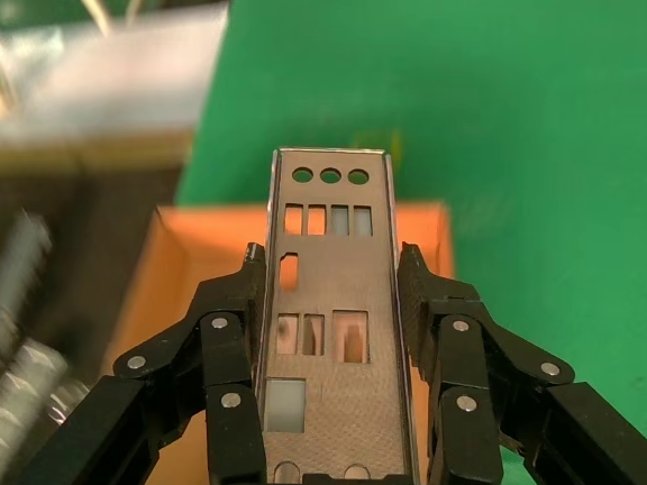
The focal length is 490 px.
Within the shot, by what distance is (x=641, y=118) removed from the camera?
0.334 metres

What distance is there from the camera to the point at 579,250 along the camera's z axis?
293 mm

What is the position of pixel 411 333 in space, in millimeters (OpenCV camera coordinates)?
(25, 27, 141)

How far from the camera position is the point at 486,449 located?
83 millimetres

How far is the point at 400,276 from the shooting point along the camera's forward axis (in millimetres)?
158

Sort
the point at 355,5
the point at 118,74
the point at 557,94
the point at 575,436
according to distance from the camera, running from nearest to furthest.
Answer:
the point at 575,436 < the point at 557,94 < the point at 355,5 < the point at 118,74

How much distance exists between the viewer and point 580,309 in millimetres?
274

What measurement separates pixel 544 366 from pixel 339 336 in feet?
0.201

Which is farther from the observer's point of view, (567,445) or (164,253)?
(164,253)

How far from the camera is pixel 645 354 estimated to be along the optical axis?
25.7 centimetres

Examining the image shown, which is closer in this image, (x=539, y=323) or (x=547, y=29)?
(x=539, y=323)

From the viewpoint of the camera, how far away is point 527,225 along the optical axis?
30.7cm

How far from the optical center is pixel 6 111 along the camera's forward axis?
69.7cm

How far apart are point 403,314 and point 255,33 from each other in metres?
0.374

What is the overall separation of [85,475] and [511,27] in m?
0.428

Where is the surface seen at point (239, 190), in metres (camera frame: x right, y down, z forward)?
(-0.062, -0.038, 0.359)

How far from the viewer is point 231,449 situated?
0.081 metres

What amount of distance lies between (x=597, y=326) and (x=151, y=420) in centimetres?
25.0

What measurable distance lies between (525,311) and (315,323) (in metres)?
0.172

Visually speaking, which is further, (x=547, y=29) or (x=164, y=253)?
(x=547, y=29)

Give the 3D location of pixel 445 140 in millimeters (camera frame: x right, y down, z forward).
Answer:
(87, -72, 352)

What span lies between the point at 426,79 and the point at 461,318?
0.307 m

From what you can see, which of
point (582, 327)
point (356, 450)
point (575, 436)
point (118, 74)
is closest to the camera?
point (575, 436)
